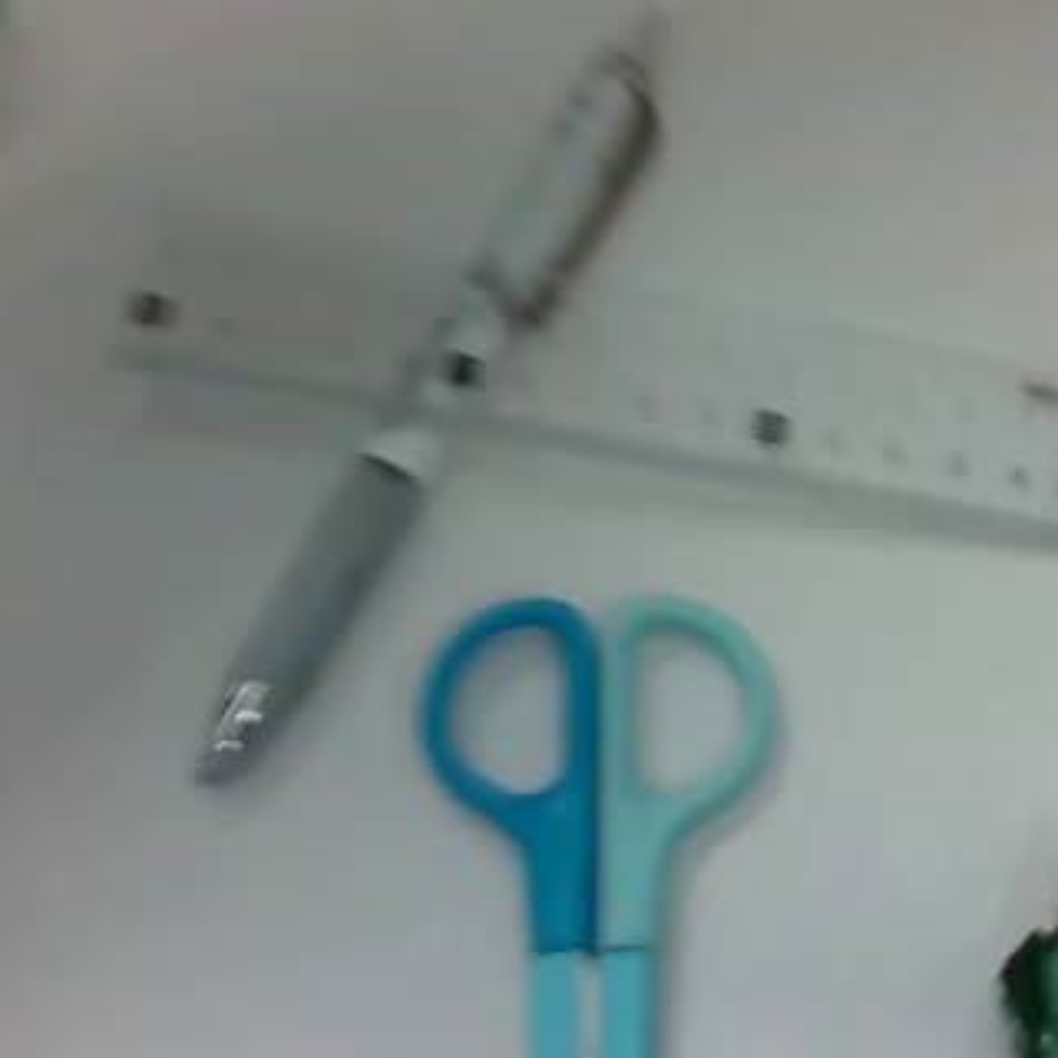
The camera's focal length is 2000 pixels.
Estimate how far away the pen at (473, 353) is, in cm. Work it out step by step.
Physical span ≈ 15.0 cm
Edges: (217, 784), (663, 34)
Span in pixels = sqrt((663 - 217)^2 + (784 - 34)^2) = 873 px
Depth = focal length * physical span / span in pixels = 2000 * 15.0 / 873 = 34.4 cm
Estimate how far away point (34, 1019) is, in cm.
29.2
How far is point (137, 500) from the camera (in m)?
0.320
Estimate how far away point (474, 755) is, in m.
0.304
